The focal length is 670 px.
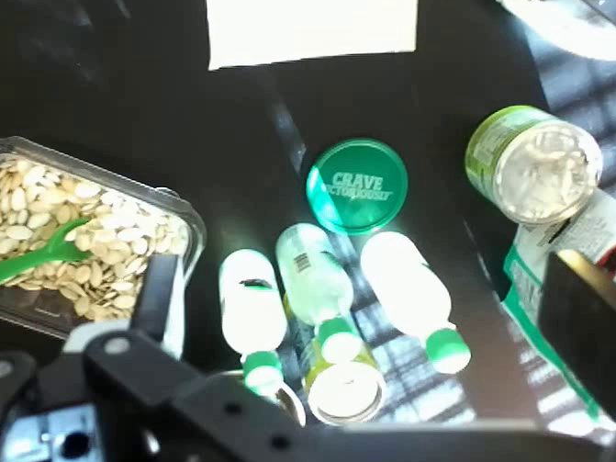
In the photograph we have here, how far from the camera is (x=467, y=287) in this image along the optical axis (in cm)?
65.7

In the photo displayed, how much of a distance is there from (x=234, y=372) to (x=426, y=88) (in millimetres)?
315

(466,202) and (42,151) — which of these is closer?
(42,151)

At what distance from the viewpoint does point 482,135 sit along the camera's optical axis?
0.579 meters

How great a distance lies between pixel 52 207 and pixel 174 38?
0.544 ft

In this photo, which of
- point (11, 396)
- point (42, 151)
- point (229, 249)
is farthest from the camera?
point (229, 249)

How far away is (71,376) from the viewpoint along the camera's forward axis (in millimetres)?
112

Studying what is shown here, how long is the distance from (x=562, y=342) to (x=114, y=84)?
0.449 metres

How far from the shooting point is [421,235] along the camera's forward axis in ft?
2.058

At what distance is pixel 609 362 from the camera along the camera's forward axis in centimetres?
14.0

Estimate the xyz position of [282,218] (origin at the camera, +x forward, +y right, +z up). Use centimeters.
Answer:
(59.6, -2.4, 1.2)

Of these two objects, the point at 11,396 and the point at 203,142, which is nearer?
the point at 11,396

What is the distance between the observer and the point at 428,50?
1.841 ft

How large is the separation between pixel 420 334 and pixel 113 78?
0.312 metres

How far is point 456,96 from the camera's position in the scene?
58.1cm

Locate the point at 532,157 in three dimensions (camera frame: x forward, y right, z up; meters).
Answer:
(0.543, 0.173, 0.058)

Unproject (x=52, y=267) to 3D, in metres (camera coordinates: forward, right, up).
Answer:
(0.529, -0.206, -0.030)

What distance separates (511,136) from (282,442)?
49.1cm

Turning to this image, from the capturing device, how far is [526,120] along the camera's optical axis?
0.548m

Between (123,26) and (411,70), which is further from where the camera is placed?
(411,70)

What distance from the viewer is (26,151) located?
0.482 m

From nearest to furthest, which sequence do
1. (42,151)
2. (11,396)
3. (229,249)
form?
(11,396), (42,151), (229,249)

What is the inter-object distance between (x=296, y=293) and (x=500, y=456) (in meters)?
0.417
